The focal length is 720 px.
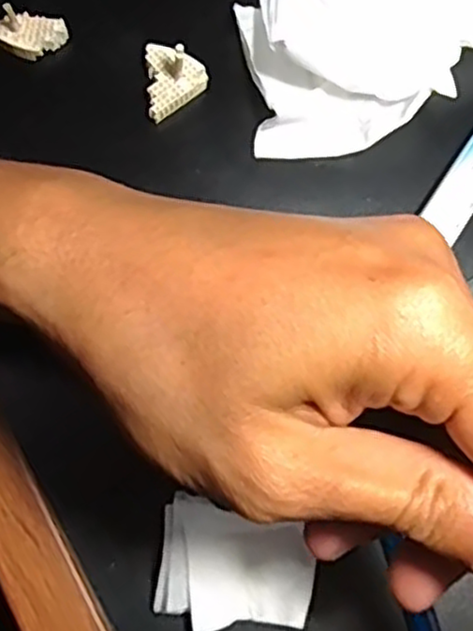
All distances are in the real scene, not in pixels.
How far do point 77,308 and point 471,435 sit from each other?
8.9cm

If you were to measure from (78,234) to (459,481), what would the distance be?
0.102 metres

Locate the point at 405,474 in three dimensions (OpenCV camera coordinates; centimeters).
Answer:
(3.7, 3.4, 16.9)

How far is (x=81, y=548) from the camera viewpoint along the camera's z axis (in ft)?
0.859

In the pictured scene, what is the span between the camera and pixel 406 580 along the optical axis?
0.635ft

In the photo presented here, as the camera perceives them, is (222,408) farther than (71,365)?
No

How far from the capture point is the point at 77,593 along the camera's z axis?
0.255 m

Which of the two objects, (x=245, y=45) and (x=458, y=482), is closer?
(x=458, y=482)

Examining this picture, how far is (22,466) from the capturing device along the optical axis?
26.6cm

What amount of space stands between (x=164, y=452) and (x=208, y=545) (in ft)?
0.322

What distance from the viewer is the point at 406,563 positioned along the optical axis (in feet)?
0.638

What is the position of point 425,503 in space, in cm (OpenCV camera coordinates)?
(4.1, 3.9, 16.7)

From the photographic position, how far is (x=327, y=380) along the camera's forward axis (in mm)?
153

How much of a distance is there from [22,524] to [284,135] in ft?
0.561

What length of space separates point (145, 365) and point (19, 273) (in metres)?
0.037

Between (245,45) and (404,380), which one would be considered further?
(245,45)

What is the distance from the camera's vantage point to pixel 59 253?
0.167 metres

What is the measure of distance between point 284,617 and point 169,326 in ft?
0.452

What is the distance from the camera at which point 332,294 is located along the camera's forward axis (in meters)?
0.152

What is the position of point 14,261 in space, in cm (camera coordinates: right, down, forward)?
(-5.2, -1.3, 16.8)

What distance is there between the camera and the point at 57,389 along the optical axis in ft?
0.892
